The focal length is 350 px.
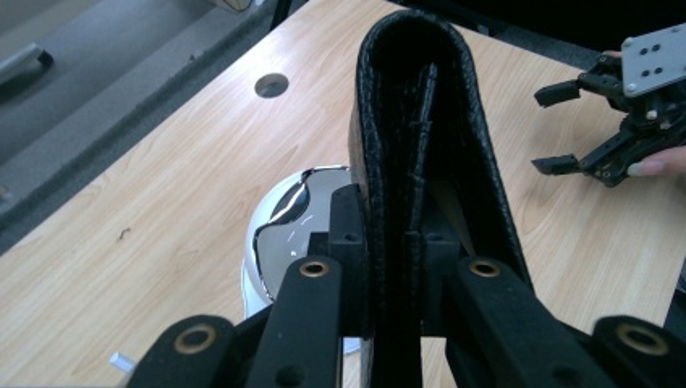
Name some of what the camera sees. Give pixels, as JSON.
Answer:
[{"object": "black leather wallet", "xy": [421, 138]}]

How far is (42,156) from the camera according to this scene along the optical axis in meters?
1.197

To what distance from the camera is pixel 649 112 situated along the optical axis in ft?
0.908

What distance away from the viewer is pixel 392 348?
0.266 feet

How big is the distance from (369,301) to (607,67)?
1.342 feet

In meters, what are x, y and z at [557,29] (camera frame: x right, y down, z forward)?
(0.454, -0.344, 0.730)

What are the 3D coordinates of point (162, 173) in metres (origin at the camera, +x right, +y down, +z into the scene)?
(-0.222, -0.024, 0.434)

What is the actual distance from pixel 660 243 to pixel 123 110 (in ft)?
4.902

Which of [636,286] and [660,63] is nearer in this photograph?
[660,63]

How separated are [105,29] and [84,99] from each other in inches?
16.63

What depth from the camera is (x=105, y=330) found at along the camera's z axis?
34.5cm

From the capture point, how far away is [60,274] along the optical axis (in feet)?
1.241

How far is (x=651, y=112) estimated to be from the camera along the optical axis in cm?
27.5

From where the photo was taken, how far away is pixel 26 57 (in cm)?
135.8

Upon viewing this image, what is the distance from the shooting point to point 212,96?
19.44 inches

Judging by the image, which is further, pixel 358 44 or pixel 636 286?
pixel 358 44

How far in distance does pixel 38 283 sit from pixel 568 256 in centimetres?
55.6

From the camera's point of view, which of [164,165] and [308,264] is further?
[164,165]
